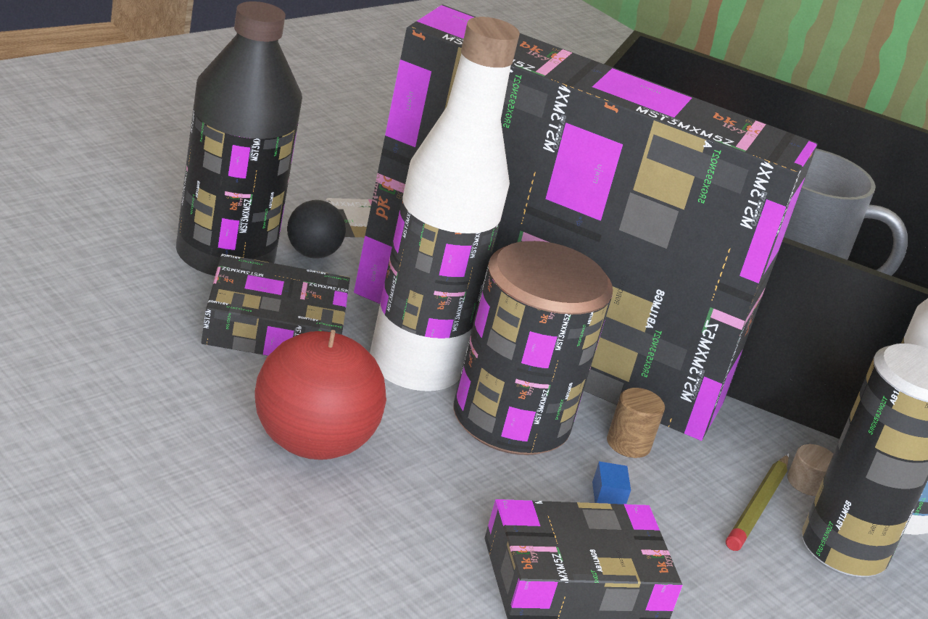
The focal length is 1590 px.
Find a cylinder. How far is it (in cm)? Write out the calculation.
Pixel: (809, 468)
Endpoints: (799, 491), (818, 445)
Size in the image = sqrt((818 - 799)^2 + (491 - 445)^2) = 50 px
Physical size: about 3.2 cm
Depth = focal length * physical size / size in the image = 1590 * 3.2 / 50 = 101.8 cm
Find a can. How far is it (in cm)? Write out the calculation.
Pixel: (531, 346)
Endpoints: (505, 451), (559, 244)
Size in the image = sqrt((559 - 505)^2 + (451 - 244)^2) = 214 px
Physical size: about 12.7 cm
Depth = focal length * physical size / size in the image = 1590 * 12.7 / 214 = 94.4 cm
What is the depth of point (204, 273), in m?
1.05
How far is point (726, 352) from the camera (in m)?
0.97
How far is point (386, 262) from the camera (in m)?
1.04
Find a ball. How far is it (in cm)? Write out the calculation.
Pixel: (316, 229)
Endpoints: (295, 208), (336, 249)
Size in the image = sqrt((336 - 295)^2 + (249 - 208)^2) = 58 px
Physical size: about 3.9 cm
Depth = focal length * physical size / size in the image = 1590 * 3.9 / 58 = 106.9 cm
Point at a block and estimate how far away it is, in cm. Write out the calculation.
Pixel: (611, 483)
Endpoints: (592, 482), (629, 483)
Size in the image = sqrt((629 - 592)^2 + (483 - 482)^2) = 37 px
Physical size: about 2.2 cm
Depth = focal length * physical size / size in the image = 1590 * 2.2 / 37 = 94.5 cm
